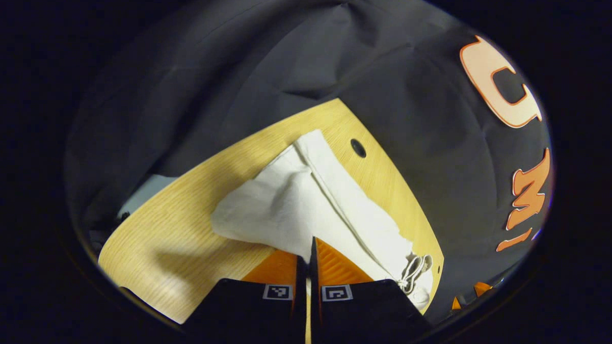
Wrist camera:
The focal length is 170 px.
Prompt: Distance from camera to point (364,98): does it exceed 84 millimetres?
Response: yep

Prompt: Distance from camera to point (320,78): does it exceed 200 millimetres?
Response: nope

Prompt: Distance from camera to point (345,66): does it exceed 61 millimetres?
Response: yep

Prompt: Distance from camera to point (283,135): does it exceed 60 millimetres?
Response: yep

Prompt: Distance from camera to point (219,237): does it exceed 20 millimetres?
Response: yep

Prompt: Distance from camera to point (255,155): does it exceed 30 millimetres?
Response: yep

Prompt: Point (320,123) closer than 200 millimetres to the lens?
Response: yep

